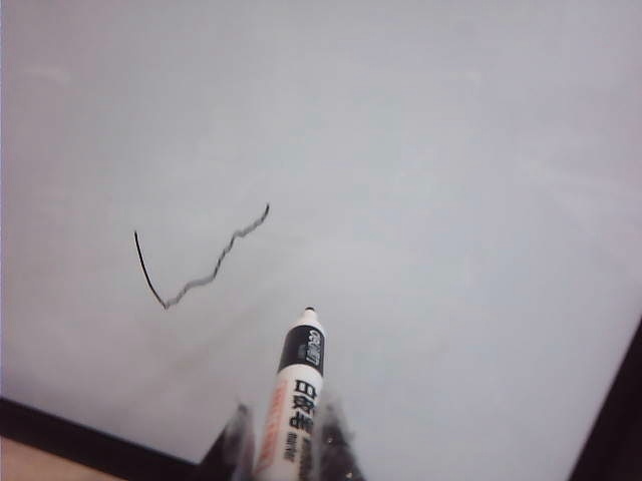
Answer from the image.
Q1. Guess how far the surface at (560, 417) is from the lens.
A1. 31.0 cm

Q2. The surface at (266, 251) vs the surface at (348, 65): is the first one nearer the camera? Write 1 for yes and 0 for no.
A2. 0

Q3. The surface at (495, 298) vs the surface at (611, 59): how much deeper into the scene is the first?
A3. 5.6 cm

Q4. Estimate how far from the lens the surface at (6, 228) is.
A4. 39.8 cm

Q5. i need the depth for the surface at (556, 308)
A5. 28.7 cm

